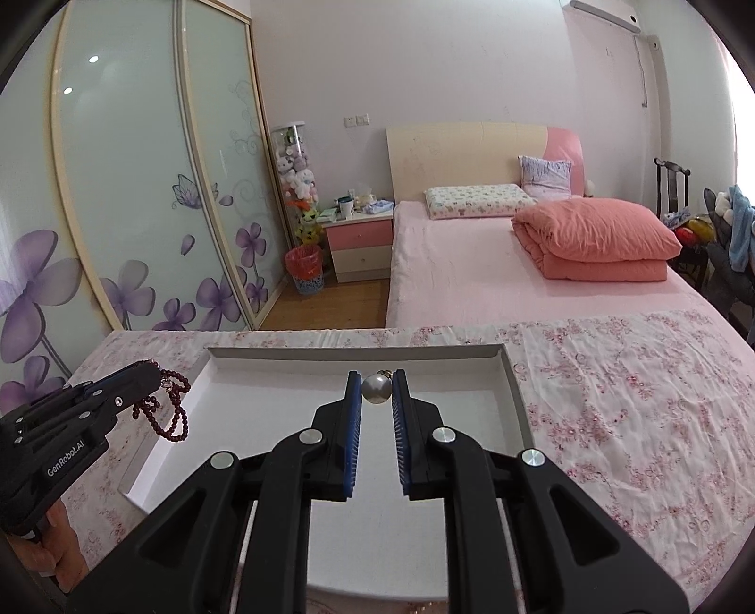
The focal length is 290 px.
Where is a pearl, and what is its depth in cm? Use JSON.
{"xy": [376, 387], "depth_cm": 12.5}
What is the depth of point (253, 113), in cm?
164.1
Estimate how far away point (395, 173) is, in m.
1.901
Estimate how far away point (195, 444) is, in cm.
22.7
